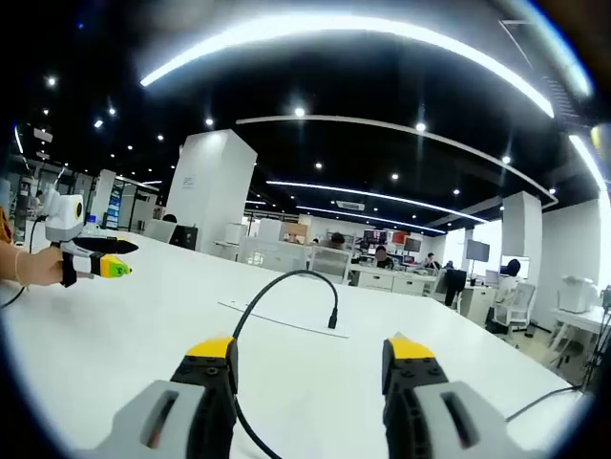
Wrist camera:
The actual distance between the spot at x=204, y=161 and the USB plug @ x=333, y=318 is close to 3.12 m.
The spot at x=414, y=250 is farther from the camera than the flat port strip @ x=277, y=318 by 4.32 m.
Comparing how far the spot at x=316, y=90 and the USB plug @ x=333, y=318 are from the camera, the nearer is the USB plug @ x=333, y=318.
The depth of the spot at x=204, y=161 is 2.64 m.
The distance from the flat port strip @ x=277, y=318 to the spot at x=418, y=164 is 4.05 m.
